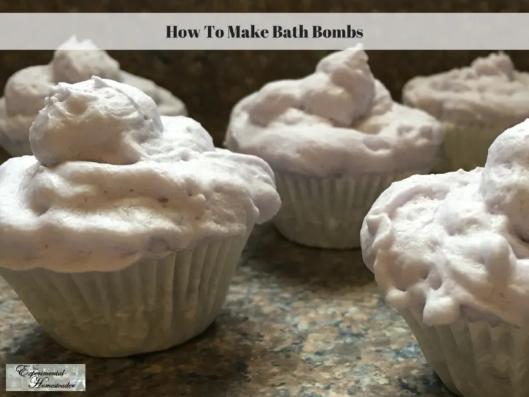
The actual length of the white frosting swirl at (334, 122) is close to 0.077 metres.
